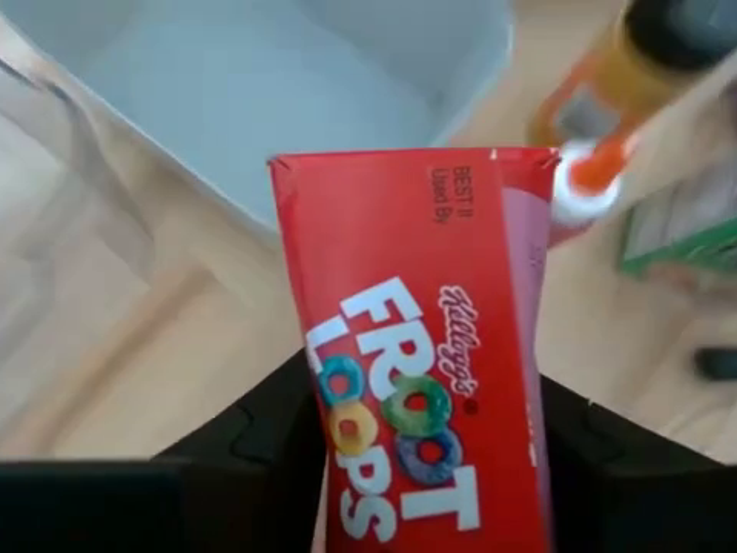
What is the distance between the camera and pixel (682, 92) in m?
0.217 m
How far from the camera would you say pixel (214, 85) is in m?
0.275 m
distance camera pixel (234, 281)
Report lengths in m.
0.256 m
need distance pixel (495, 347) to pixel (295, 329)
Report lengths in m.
0.197 m
